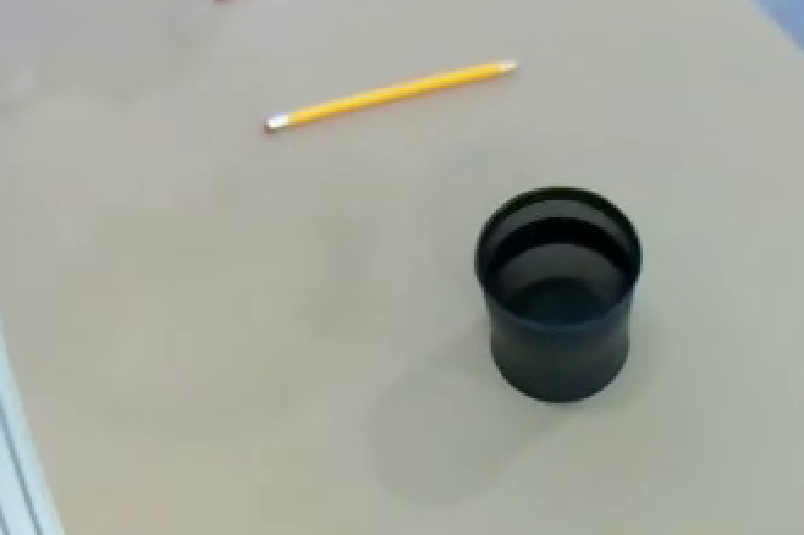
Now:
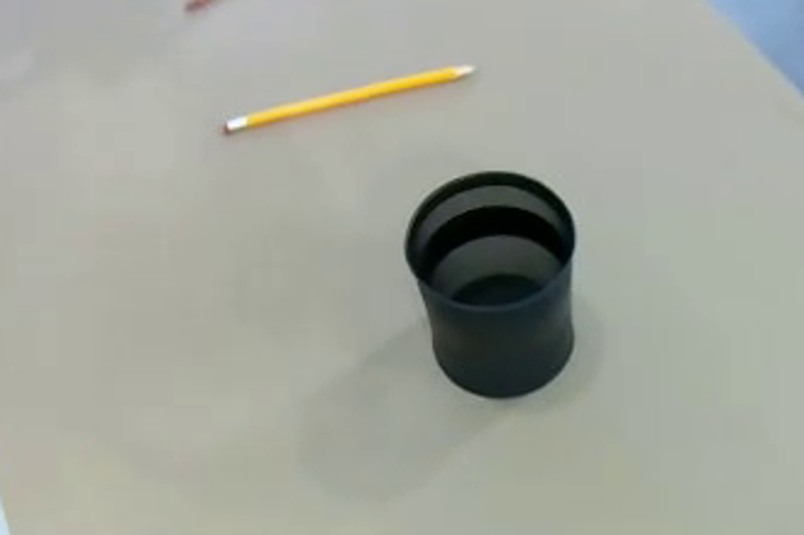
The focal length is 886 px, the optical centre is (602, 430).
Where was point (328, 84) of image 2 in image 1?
[367, 78]
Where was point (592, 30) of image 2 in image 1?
[631, 22]
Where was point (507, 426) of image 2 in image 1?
[569, 429]
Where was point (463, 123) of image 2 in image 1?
[507, 120]
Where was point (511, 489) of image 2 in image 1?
[575, 492]
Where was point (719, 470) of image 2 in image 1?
[772, 470]
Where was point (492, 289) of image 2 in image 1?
[549, 293]
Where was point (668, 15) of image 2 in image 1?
[705, 7]
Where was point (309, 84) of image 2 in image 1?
[347, 78]
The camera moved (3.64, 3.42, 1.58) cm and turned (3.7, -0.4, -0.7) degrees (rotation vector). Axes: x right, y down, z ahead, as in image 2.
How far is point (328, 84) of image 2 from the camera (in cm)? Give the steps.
In image 1: (367, 78)
Lens distortion: too large to triangulate
Estimated depth ≈ 58.5 cm
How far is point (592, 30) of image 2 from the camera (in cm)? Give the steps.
In image 1: (631, 22)
Lens distortion: too large to triangulate
Estimated depth ≈ 61.3 cm
